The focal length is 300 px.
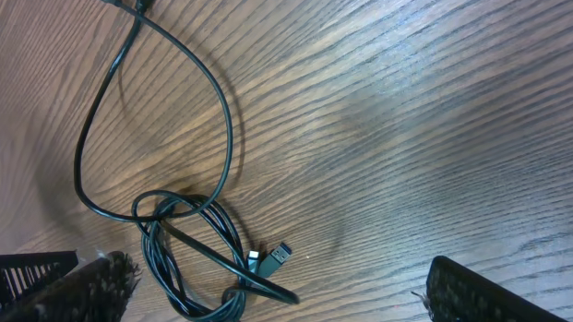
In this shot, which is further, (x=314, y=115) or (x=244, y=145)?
(x=244, y=145)

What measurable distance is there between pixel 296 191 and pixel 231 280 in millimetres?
128

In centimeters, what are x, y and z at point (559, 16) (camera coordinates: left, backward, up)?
(-12.4, -13.5, 6.6)

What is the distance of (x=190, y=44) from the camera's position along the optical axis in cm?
22.5

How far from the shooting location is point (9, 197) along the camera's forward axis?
0.453m

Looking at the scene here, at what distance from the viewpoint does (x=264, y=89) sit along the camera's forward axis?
210mm

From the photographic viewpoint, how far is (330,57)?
0.605 ft

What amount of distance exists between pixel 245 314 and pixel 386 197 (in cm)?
19.2

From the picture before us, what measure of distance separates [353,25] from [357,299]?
0.195 m

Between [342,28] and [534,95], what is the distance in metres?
0.105

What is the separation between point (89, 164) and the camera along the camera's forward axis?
1.085 feet

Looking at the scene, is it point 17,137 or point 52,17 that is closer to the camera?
point 52,17

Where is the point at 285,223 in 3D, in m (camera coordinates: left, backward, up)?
(0.001, -0.238, -0.050)

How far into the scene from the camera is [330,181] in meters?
0.210

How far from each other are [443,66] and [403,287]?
14.8cm

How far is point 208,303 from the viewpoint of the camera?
0.315 metres

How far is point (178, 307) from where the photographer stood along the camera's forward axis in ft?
1.010

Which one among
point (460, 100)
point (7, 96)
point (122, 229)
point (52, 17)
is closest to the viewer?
point (460, 100)

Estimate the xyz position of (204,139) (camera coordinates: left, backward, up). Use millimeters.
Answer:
(68, -248, 18)

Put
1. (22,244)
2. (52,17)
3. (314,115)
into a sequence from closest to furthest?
(314,115)
(52,17)
(22,244)

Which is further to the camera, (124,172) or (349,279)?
(124,172)

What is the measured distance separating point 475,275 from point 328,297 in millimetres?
184

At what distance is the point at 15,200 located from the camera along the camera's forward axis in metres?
0.448
